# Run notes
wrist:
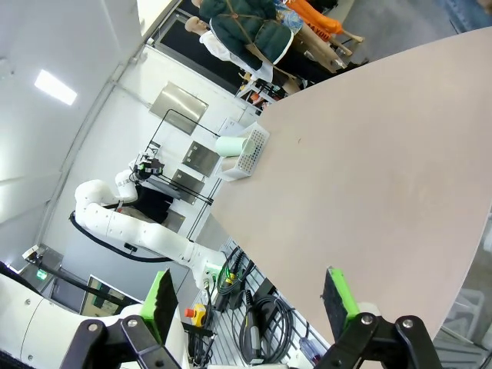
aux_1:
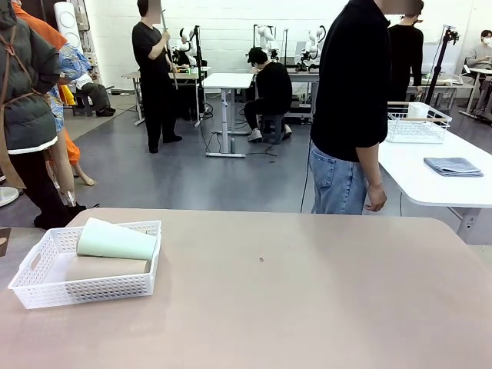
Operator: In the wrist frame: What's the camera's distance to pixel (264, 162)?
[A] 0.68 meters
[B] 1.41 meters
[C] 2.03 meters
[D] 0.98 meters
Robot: D
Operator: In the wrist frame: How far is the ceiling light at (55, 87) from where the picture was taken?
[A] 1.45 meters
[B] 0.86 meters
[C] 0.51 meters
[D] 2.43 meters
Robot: D
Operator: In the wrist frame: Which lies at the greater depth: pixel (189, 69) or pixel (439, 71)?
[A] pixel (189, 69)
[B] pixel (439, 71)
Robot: A
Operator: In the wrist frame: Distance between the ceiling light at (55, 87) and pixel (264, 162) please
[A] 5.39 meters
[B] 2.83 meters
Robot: B
